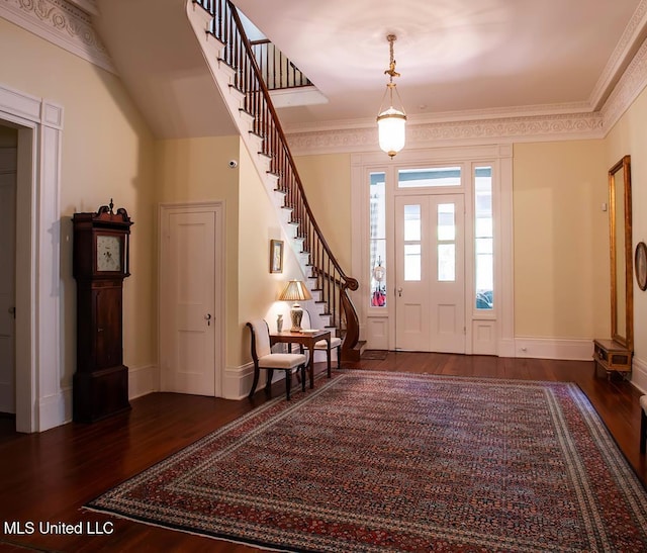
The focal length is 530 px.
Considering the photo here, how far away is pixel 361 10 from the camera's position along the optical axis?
4.99m

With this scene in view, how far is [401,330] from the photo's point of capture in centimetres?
854

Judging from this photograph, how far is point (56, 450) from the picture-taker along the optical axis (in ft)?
12.7

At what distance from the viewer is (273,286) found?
637cm

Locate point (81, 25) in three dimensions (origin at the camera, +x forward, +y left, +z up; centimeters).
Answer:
(465, 214, 221)

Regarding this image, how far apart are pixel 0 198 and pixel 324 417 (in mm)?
3591

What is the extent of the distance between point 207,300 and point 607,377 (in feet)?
16.2

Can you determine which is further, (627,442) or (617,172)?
(617,172)

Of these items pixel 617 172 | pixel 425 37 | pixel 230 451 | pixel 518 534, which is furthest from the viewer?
pixel 617 172

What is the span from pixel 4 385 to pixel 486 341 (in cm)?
642

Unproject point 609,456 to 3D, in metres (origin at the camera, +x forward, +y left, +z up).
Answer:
(3.76, -2.04, -1.29)

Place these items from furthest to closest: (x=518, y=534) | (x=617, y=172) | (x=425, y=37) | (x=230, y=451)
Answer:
(x=617, y=172) > (x=425, y=37) > (x=230, y=451) > (x=518, y=534)

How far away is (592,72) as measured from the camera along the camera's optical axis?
21.2 feet

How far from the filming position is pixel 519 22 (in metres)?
5.18

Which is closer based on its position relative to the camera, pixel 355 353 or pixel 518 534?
pixel 518 534

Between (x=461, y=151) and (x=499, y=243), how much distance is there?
1.56 meters

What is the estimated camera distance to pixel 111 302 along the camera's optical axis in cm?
485

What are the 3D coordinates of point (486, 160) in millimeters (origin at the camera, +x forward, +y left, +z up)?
(8156, -2531, 1802)

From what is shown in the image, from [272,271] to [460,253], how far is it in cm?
343

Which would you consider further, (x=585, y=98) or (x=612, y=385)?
(x=585, y=98)

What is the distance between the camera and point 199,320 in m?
5.63

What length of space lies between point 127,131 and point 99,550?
4.08m

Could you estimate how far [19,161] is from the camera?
4.30m
